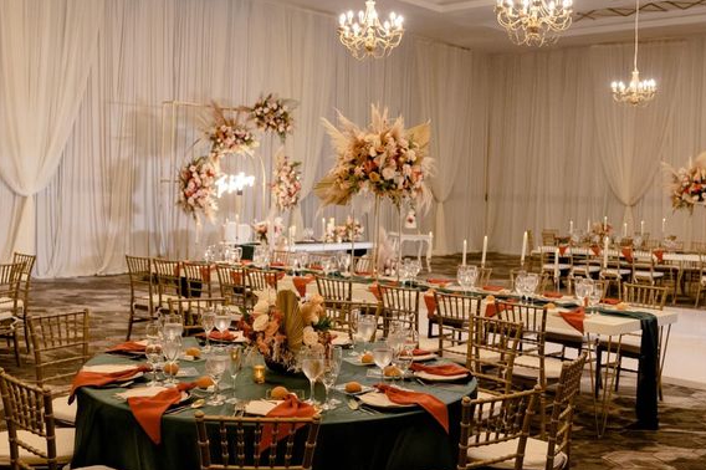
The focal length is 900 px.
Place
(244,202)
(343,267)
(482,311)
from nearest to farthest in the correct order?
1. (482,311)
2. (343,267)
3. (244,202)

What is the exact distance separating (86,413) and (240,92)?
39.8 feet

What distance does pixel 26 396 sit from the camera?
3.25m

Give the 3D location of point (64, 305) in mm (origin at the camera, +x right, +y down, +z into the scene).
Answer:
(-3317, 807, 10387)

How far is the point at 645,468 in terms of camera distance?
17.3ft

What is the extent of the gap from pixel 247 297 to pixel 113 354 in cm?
405

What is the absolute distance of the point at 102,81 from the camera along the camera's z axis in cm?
1335

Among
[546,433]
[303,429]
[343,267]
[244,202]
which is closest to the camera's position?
[303,429]

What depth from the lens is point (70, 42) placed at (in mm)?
12799

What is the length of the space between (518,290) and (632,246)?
768 cm

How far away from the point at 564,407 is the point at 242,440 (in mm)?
1596

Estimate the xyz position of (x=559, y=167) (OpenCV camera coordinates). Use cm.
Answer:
(456, -149, 1991)

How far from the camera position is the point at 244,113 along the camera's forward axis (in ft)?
50.0

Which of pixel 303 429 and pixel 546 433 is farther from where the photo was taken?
pixel 546 433

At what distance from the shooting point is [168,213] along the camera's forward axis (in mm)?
14365

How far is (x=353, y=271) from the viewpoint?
26.6 ft

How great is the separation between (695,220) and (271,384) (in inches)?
610

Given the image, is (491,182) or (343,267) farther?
(491,182)

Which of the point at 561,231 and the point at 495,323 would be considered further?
the point at 561,231

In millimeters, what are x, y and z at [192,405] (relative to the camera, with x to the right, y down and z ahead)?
(-605, 642, 3382)

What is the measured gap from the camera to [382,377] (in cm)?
396

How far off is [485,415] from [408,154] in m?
2.19

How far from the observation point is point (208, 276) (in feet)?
26.1
